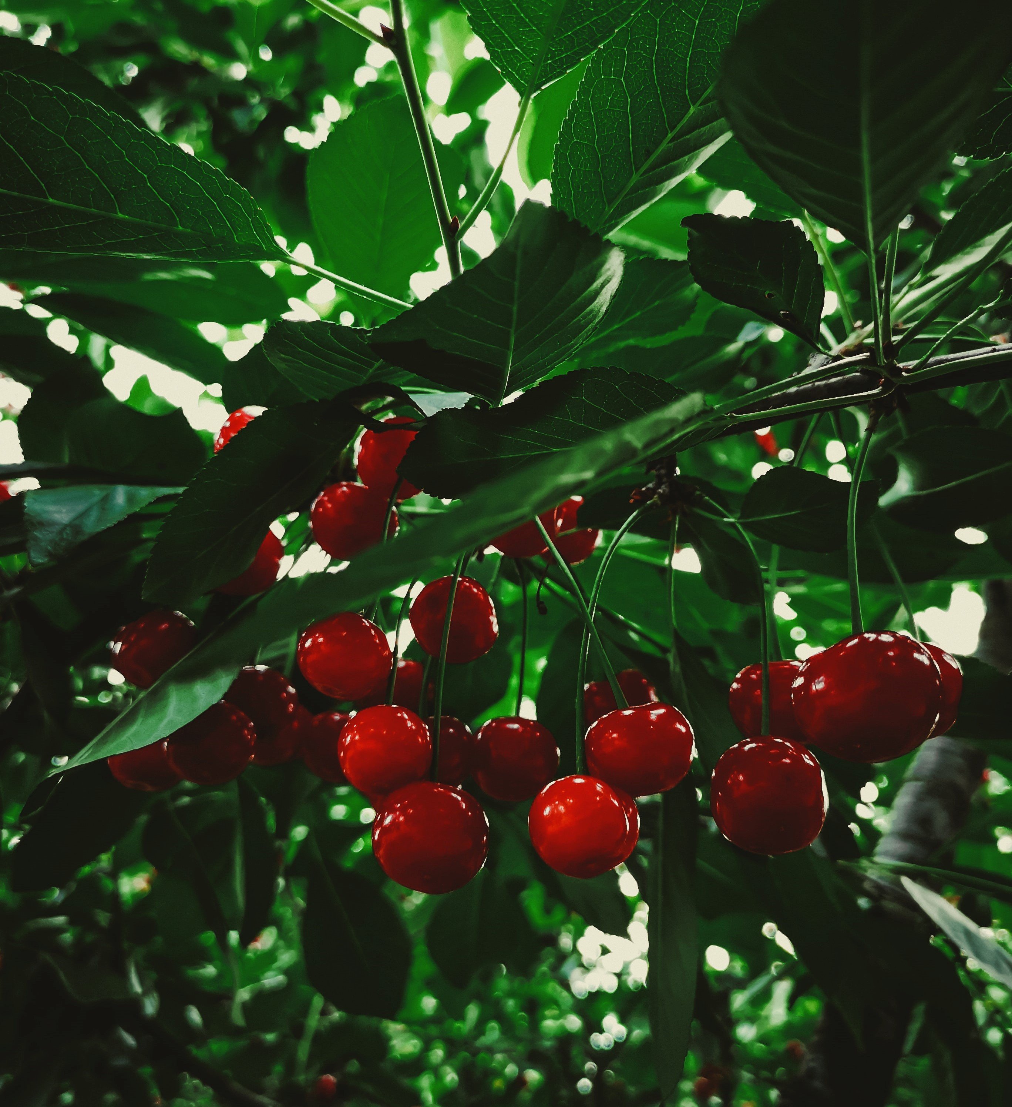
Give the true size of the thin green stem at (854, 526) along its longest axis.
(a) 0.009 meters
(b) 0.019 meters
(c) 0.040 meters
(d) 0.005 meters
c

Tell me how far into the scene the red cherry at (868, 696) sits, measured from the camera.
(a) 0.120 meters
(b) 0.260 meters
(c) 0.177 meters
c

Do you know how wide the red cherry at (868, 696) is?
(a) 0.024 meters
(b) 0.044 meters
a

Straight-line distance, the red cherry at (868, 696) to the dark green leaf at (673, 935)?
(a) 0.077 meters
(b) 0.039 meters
a

